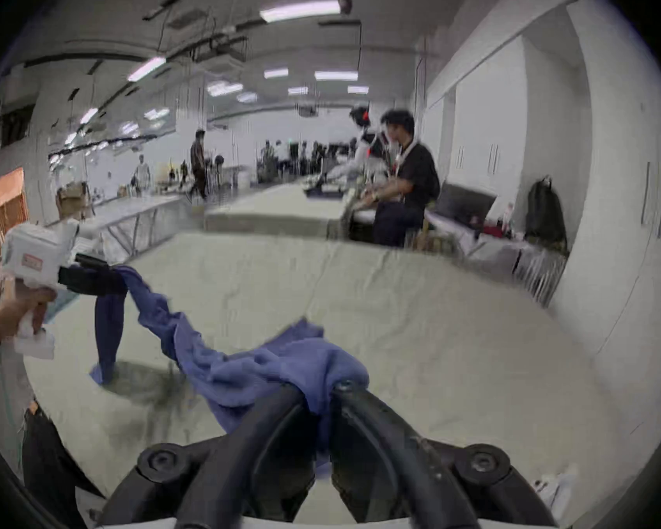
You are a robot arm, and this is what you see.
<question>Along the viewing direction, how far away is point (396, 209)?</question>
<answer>That's 155.7 centimetres.</answer>
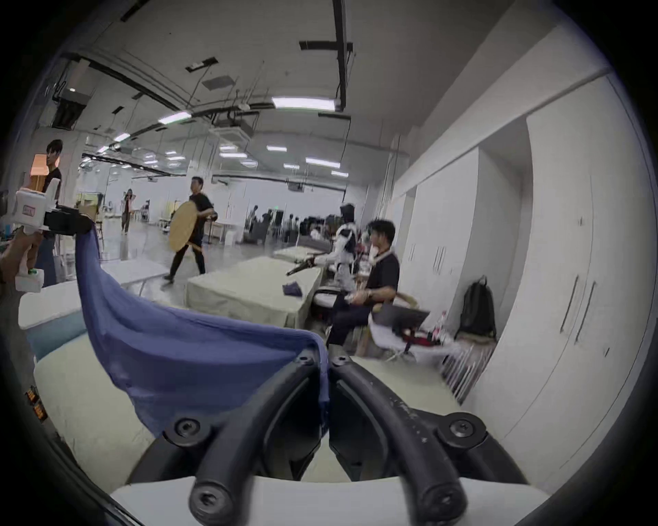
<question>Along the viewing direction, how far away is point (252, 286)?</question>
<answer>That's 184.8 centimetres.</answer>
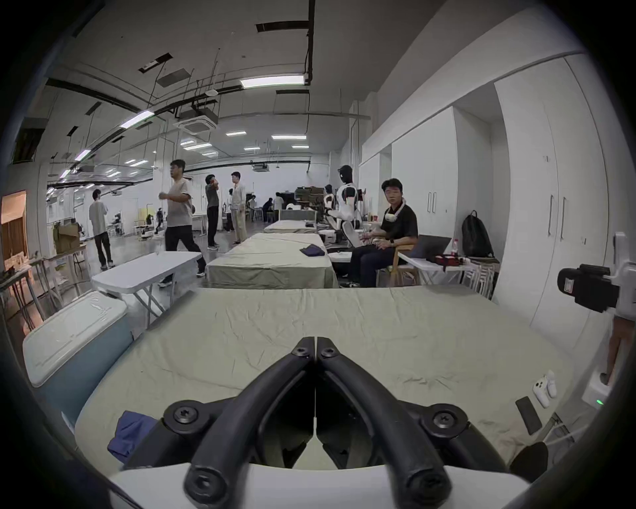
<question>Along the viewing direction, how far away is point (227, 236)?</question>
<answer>That's 550.5 centimetres.</answer>
